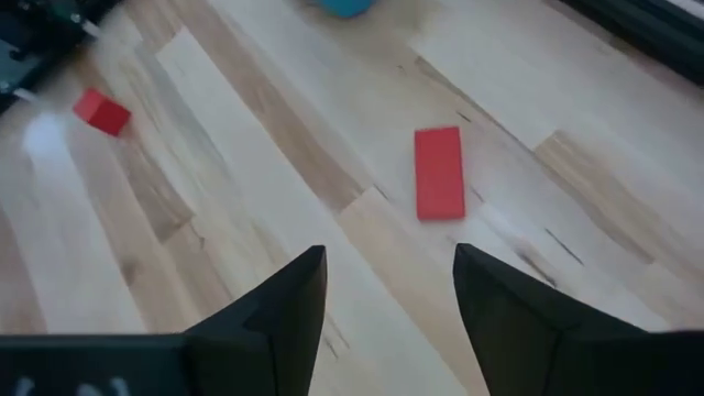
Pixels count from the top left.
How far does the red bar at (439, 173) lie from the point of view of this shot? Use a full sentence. Seen from the camera, the red bar at (439, 173) lies at a depth of 9.1 in.
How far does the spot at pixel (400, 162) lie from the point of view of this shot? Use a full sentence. Seen from the camera, the spot at pixel (400, 162) lies at a depth of 10.1 in.
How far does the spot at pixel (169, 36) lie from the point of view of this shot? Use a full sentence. Seen from the camera, the spot at pixel (169, 36) lies at a depth of 14.3 in.
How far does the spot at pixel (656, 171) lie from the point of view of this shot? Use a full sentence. Seen from the camera, the spot at pixel (656, 171) lies at a depth of 8.1 in.
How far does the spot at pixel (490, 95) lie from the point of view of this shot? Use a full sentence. Seen from the camera, the spot at pixel (490, 95) lies at a depth of 9.8 in.
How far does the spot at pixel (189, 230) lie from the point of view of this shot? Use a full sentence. Seen from the camera, the spot at pixel (189, 230) lies at a depth of 11.6 in.
